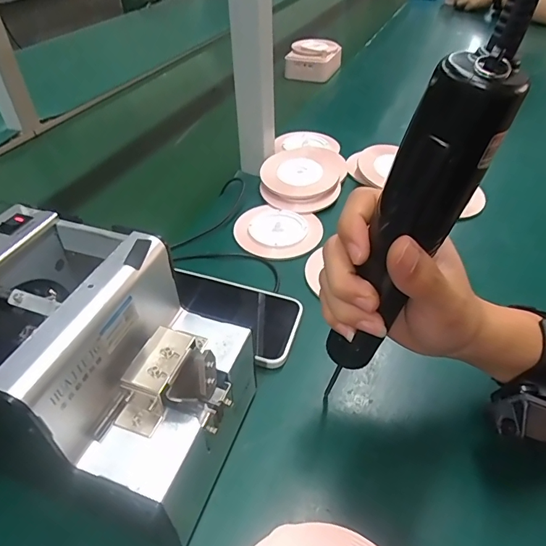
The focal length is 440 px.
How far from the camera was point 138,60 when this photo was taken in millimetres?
1364

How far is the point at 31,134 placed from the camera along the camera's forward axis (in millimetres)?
732

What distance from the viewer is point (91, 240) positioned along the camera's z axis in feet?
0.982

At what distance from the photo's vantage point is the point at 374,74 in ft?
3.370

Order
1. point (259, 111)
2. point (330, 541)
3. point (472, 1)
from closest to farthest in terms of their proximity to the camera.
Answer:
point (330, 541) → point (259, 111) → point (472, 1)

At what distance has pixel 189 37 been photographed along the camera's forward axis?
1.520 m

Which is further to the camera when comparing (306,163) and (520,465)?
(306,163)

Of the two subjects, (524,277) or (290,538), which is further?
(524,277)

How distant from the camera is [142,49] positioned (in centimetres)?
138.5

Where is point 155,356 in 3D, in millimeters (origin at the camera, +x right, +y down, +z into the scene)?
(-71, 51, 265)

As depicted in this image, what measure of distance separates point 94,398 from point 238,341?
0.315 ft

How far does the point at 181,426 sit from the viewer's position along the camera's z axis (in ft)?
0.836

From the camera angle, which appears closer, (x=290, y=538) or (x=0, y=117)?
(x=290, y=538)

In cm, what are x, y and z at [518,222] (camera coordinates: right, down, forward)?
(29.7, -6.2, 53.0)

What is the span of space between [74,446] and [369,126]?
95.4 cm

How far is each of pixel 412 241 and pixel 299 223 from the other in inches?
12.35

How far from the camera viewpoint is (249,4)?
47.2 cm

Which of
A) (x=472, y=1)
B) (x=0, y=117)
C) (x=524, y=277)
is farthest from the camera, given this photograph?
(x=472, y=1)

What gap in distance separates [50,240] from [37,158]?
547 mm

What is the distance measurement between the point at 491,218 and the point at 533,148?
0.793ft

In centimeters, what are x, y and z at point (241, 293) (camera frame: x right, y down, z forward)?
(-3.1, 2.0, 42.6)

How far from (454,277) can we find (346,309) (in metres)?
0.063

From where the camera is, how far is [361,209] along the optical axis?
241 mm
